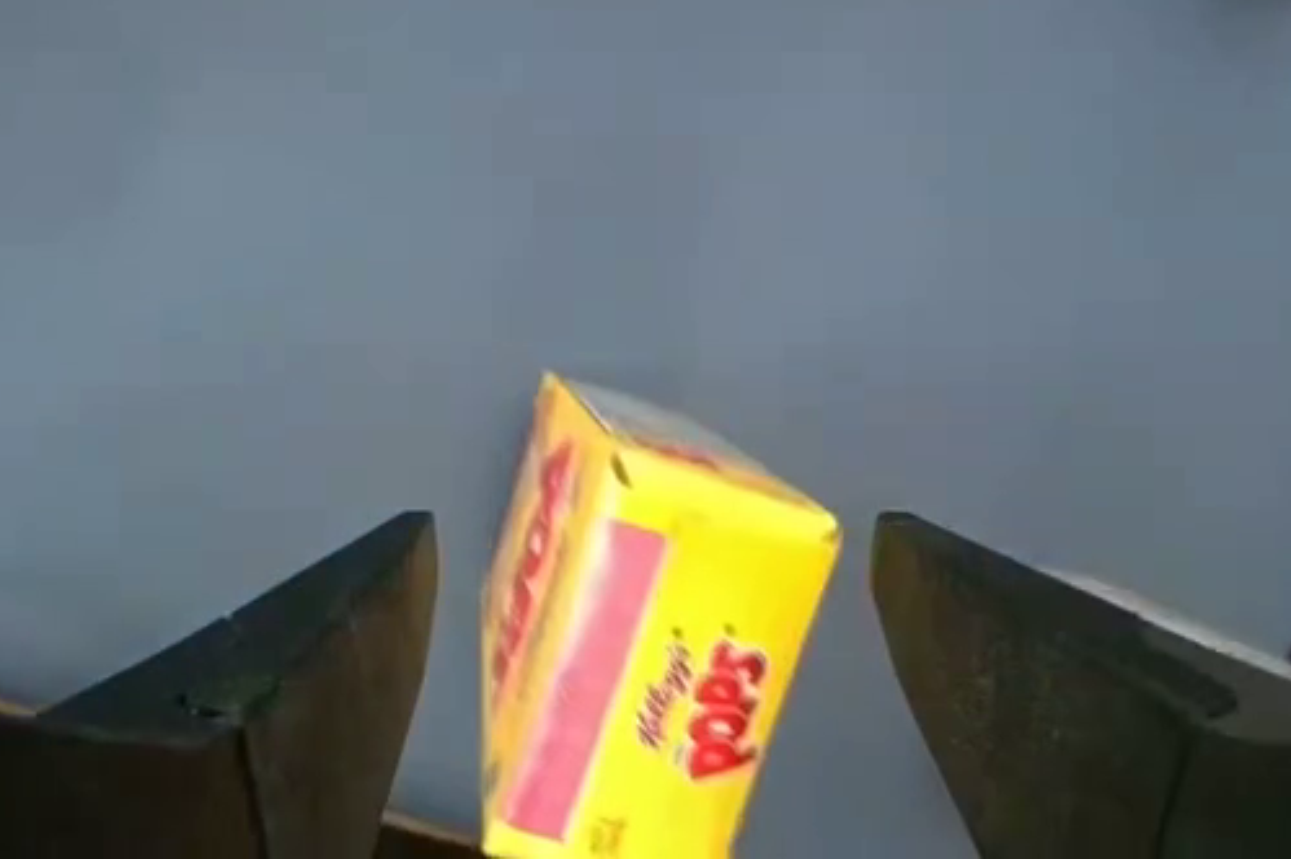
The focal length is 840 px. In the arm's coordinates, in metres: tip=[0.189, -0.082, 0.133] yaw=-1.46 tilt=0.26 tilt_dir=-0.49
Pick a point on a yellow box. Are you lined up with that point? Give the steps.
Yellow box: pixel (637, 627)
Where the gripper would land: (636, 518)
Error right in the image ≈ 0.000 m
Error up in the image ≈ -0.016 m
Image right, in the arm's axes = (cos(yaw), sin(yaw)) = (cos(-1.46), sin(-1.46)) = (0.111, -0.994)
Image up, in the arm's axes = (-sin(yaw), cos(yaw)) = (0.994, 0.111)
Move = error right * image right + error up * image up = 0.000 * (0.111, -0.994) + (-0.016) * (0.994, 0.111) = (-0.016, -0.002) m
New position = tip + move = (0.189, -0.082) + (-0.016, -0.002) = (0.173, -0.084) m
Length of the move = sqrt((-0.016)^2 + (-0.002)^2) = 0.016 m
Lined up (within 0.02 m)? 0.016 < 0.02, so yes
